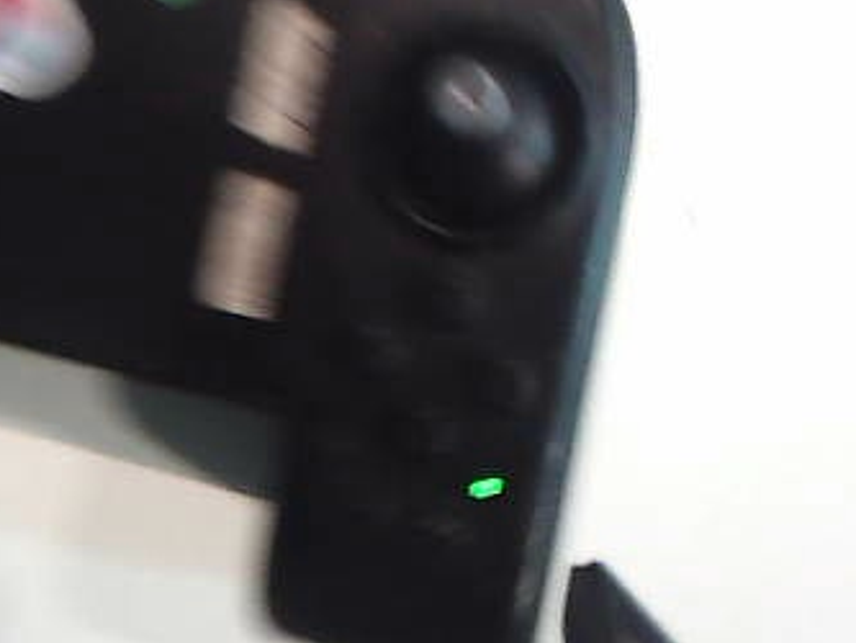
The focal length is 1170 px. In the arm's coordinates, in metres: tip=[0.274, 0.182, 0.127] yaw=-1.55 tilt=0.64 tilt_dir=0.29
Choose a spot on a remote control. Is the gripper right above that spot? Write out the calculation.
Remote control: pixel (266, 142)
Where the gripper would land: (362, 451)
Gap right in the picture ≈ -0.017 m
Gap up in the picture ≈ 0.043 m
Picture right, in the arm's axes = (cos(yaw), sin(yaw)) = (cos(-1.55), sin(-1.55)) = (0.021, -1.000)
Picture up, in the arm's axes = (-sin(yaw), cos(yaw)) = (1.000, 0.021)
Move = gap right · picture right + gap up · picture up = -0.017 · (0.021, -1.000) + 0.043 · (1.000, 0.021) = (0.043, 0.018) m
Target = tip + move = (0.274, 0.182) + (0.043, 0.018) = (0.317, 0.200) m
Length of the move = √(0.043² + 0.018²) = 0.047 m
Lined up (within 0.02 m)? 0.047 ≥ 0.02, so no
